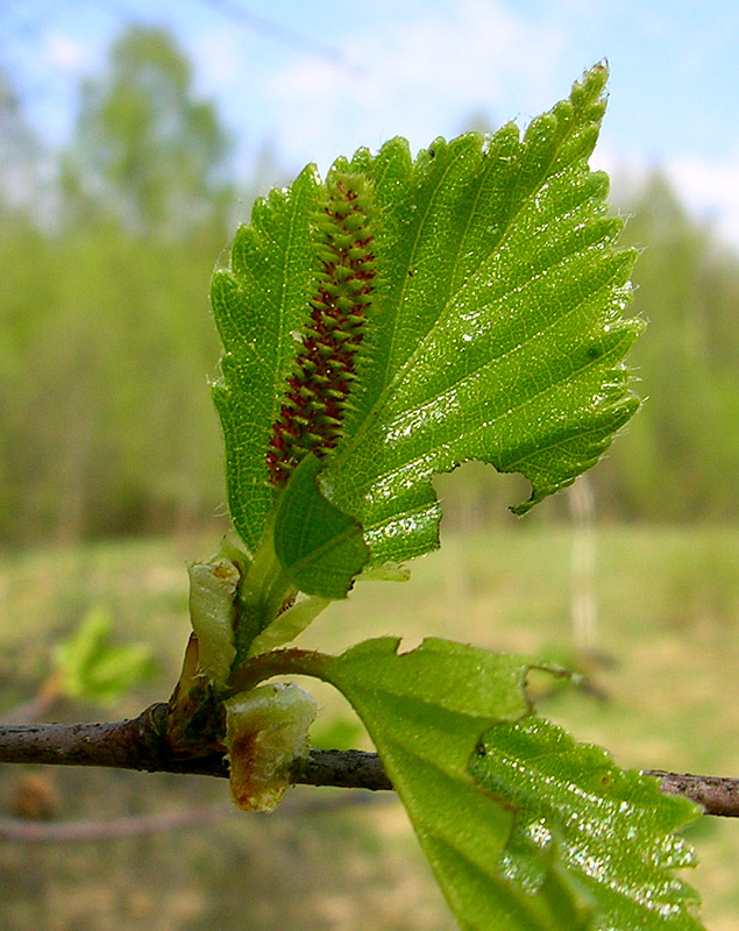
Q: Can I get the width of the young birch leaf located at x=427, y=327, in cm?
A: approximately 1.9 centimeters
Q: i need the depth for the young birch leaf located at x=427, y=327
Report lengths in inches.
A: approximately 2.5 inches
